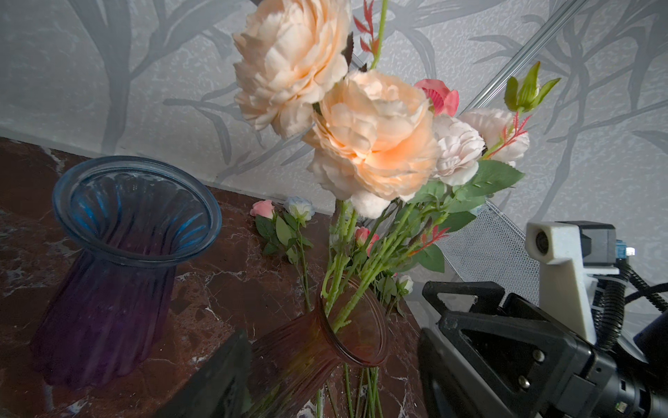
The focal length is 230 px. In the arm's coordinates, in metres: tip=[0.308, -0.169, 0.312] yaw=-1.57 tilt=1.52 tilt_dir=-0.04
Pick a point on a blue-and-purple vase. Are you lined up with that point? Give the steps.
Blue-and-purple vase: pixel (126, 253)
Spot straight below the gripper: below the picture
Gap right in the picture ≈ -0.101 m
Gap up in the picture ≈ 0.062 m
Picture right, in the arm's axes = (cos(yaw), sin(yaw)) = (cos(-1.57), sin(-1.57)) = (0.001, -1.000)
Picture up, in the arm's axes = (-sin(yaw), cos(yaw)) = (1.000, 0.001)
Move = gap right * picture right + gap up * picture up = -0.101 * (0.001, -1.000) + 0.062 * (1.000, 0.001) = (0.062, 0.101) m
Target = tip + move = (0.308, -0.169) + (0.062, 0.101) = (0.370, -0.068) m
Distance to move = sqrt(0.062^2 + 0.101^2) = 0.119 m
Lined up (within 0.02 m)? 0.119 >= 0.02, so no
